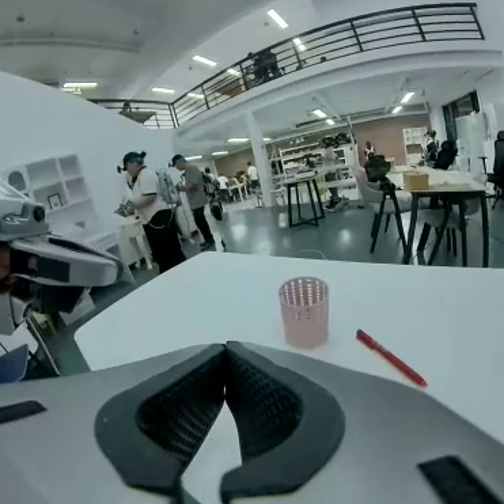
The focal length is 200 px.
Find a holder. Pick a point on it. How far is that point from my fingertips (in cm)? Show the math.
Where the fingertips would meet: at (214, 336), depth ~ 10.7 cm
Holder: at (304, 310), depth ~ 30.5 cm
Ahead = object depth - fingertip depth = 30.5 - 10.7 = 19.8 cm
Right of the fingertips ~ 13.0 cm
Down from the fingertips ~ 5.9 cm
Total distance = sqrt(ahead**2 + right**2 + down**2) = sqrt(19.8**2 + 13.0**2 + 5.9**2) = 24.4 cm
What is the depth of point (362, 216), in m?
2.892
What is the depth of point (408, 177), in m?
1.173
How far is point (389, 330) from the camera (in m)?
0.297
